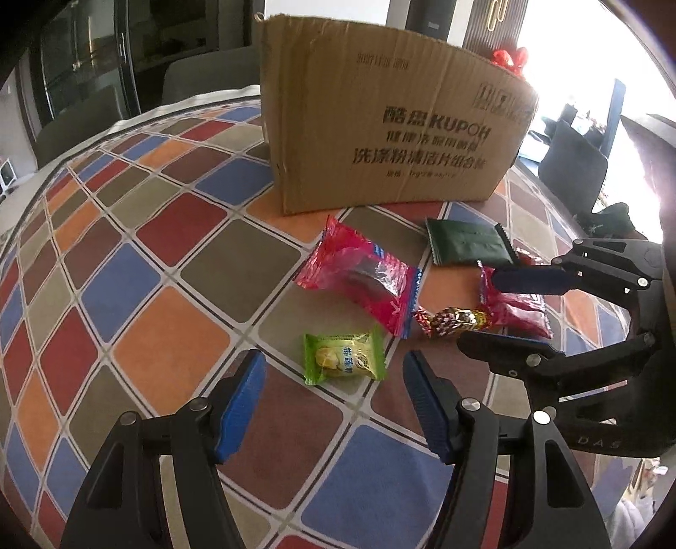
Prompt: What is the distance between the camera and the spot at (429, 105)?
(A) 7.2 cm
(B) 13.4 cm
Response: B

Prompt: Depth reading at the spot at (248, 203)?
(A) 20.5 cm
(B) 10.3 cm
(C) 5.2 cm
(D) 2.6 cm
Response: A

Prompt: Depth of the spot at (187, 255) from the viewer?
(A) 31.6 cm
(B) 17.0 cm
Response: B

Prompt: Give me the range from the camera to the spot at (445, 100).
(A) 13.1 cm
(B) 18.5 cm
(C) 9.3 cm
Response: A

